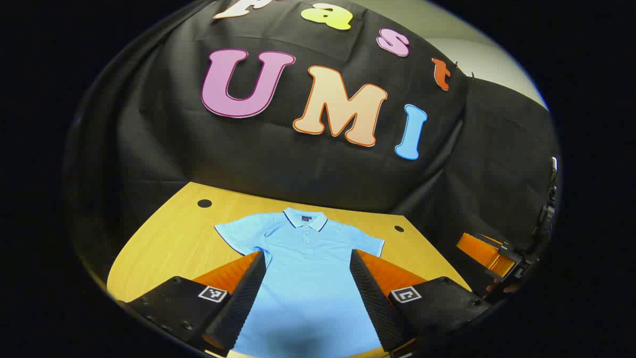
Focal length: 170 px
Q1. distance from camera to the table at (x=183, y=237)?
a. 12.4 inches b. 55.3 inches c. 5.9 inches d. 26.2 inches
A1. a. 12.4 inches

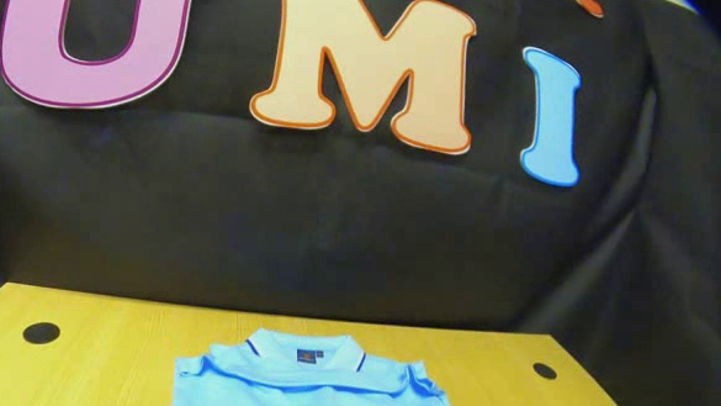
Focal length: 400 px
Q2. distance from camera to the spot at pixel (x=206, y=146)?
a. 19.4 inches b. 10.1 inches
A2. a. 19.4 inches

